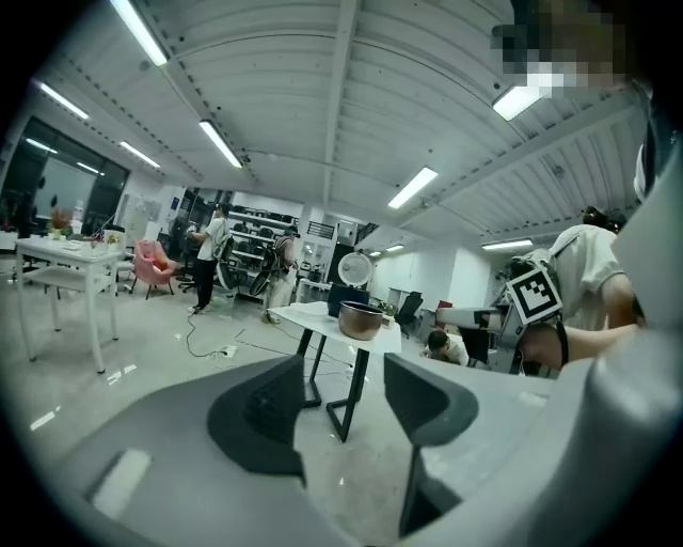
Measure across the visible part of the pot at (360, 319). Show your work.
True size: about 20.0 cm
Edges: (338, 316), (380, 326)
Size in pixels = sqrt((380 - 338)^2 + (326 - 316)^2) = 43 px
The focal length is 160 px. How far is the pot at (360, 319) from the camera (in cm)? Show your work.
Distance from the camera = focal length * true size / size in pixels = 160 * 20.0 / 43 = 74.4 cm
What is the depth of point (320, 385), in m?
1.268
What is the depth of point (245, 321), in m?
2.224
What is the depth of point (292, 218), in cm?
336.7
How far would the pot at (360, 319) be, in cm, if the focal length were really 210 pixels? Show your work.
Distance from the camera = focal length * true size / size in pixels = 210 * 20.0 / 43 = 97.7 cm
